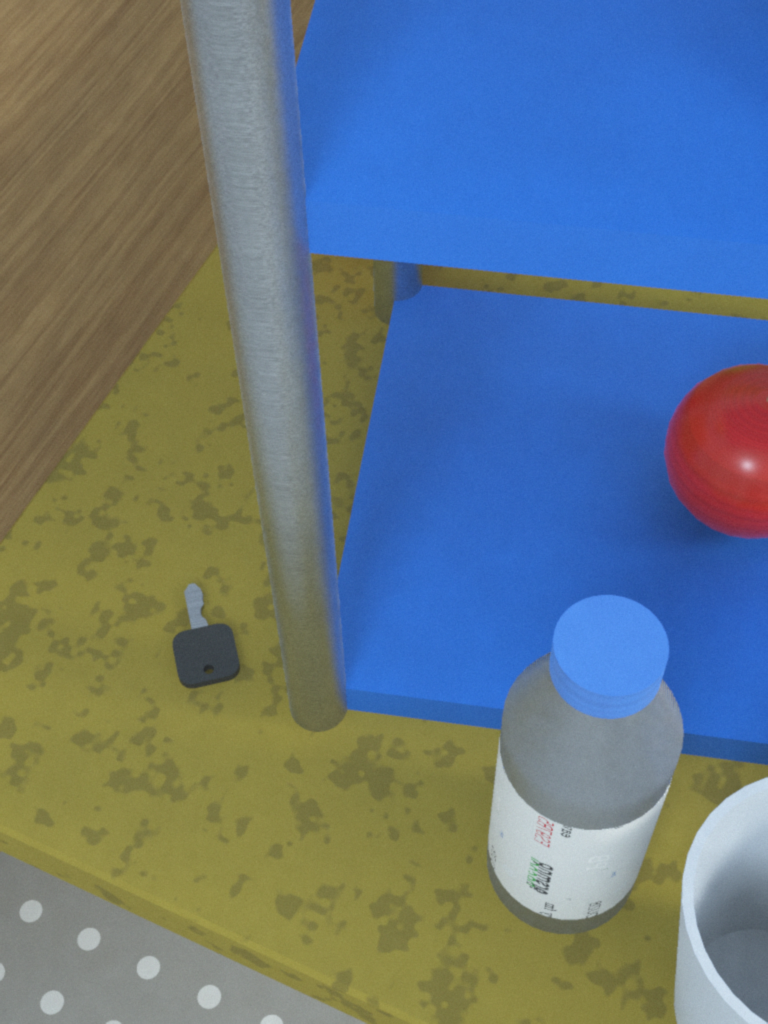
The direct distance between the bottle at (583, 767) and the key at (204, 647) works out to 8 inches.
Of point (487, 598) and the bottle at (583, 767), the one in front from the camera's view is the bottle at (583, 767).
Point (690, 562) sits 22 inches from the camera.
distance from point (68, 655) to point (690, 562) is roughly 9 inches
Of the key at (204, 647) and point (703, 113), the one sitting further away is the key at (204, 647).
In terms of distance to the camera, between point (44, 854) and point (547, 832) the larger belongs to point (44, 854).
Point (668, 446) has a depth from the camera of 21 inches.
